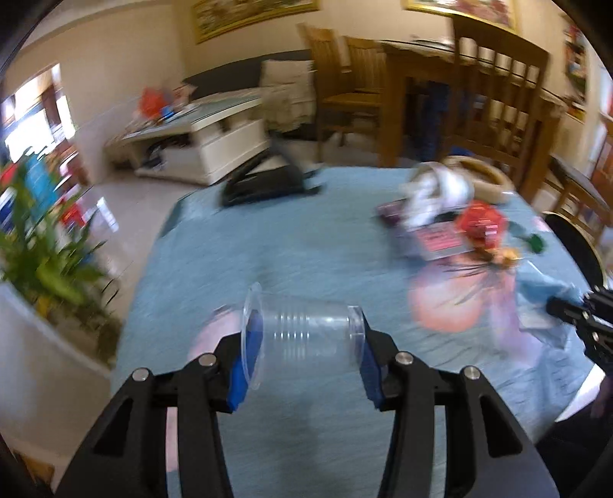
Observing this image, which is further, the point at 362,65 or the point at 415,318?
the point at 362,65

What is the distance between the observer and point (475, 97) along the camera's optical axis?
1.879ft

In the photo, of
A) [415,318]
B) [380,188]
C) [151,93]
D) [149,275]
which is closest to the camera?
[415,318]

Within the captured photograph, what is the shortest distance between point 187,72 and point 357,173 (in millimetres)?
3794

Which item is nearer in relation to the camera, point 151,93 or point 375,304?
point 375,304

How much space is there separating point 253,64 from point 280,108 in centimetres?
111.4

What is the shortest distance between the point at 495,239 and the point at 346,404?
0.808 feet

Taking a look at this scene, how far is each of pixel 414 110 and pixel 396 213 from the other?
198.8 cm

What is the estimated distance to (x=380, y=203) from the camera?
30.1 centimetres

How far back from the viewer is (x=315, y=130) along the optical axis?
1.67m

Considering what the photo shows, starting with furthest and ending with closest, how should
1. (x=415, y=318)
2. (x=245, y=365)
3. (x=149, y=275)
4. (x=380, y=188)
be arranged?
(x=380, y=188)
(x=149, y=275)
(x=415, y=318)
(x=245, y=365)

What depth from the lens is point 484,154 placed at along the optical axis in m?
0.69

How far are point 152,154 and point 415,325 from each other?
80.50 inches

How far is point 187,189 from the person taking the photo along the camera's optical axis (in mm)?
1405

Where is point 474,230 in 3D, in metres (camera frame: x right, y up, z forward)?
(0.201, 0.024, 0.231)

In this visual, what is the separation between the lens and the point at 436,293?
0.657 ft

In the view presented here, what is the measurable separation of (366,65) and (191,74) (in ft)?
8.54

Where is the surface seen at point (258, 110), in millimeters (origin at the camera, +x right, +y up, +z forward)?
(-401, 1165, 1705)

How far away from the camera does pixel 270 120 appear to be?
1718 mm

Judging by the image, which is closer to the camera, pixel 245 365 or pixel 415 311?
pixel 245 365

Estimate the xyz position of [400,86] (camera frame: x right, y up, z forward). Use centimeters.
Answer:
(37.8, 66.3, 73.6)

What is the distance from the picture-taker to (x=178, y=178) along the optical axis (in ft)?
4.70

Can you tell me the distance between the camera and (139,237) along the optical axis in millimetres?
1105
